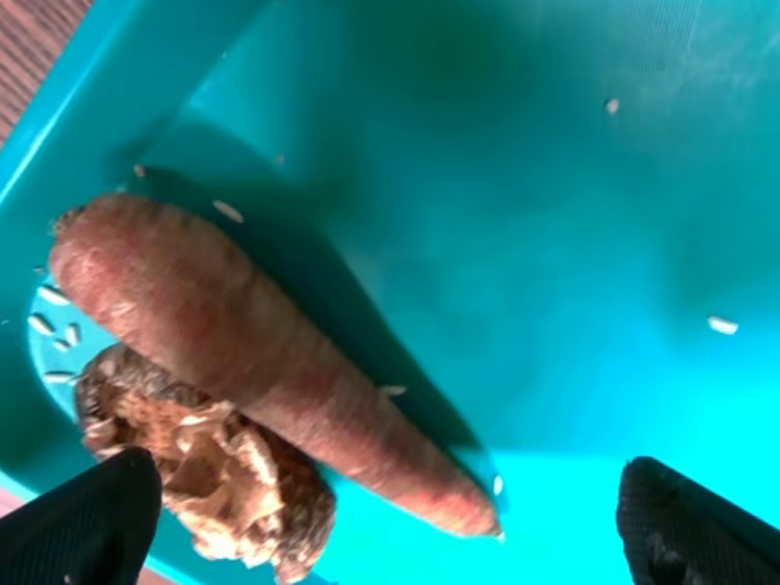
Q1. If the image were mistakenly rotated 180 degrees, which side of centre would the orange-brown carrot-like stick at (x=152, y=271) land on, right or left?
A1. Right

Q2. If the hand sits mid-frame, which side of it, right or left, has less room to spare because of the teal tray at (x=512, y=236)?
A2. Right

